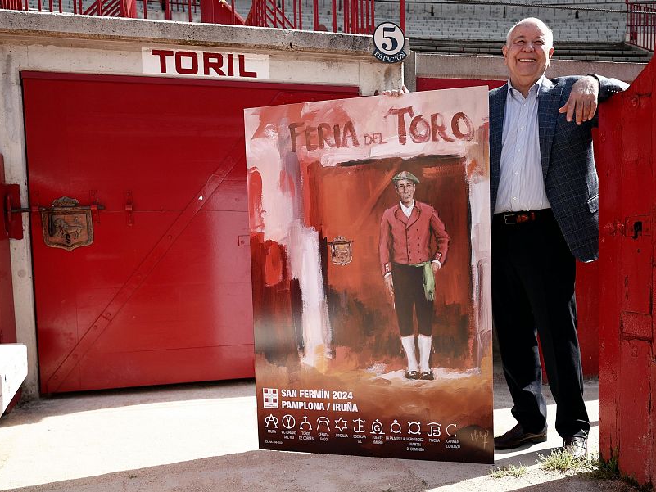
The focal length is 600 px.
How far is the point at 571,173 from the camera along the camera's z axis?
8.52 feet

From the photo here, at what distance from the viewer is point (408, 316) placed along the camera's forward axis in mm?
2647

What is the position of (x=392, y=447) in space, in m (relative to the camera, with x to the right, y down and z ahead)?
(0.28, 0.89, 2.65)

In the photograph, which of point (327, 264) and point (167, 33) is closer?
point (327, 264)

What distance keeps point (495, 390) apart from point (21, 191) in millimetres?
3528

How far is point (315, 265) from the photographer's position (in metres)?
2.77

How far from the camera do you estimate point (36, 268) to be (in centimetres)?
418

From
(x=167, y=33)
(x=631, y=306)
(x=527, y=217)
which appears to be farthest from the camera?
(x=167, y=33)

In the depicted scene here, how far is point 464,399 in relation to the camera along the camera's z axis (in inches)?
101

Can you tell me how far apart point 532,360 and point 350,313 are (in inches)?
36.3

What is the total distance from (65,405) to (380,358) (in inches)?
97.6

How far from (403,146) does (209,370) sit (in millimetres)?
2616

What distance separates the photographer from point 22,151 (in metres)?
4.11

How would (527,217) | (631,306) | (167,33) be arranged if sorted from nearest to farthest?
1. (631,306)
2. (527,217)
3. (167,33)

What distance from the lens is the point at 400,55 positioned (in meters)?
4.64

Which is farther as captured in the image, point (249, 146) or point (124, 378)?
point (124, 378)

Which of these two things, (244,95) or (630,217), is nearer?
(630,217)

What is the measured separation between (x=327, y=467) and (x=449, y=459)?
0.55 metres

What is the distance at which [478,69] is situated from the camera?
15.9 feet

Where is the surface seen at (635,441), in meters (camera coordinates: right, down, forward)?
(1.17, 0.74, 2.26)

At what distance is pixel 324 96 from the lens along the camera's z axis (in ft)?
15.2

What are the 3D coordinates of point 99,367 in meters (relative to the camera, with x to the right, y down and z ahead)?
(-1.62, 0.86, 4.31)

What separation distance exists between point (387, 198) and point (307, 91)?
223cm
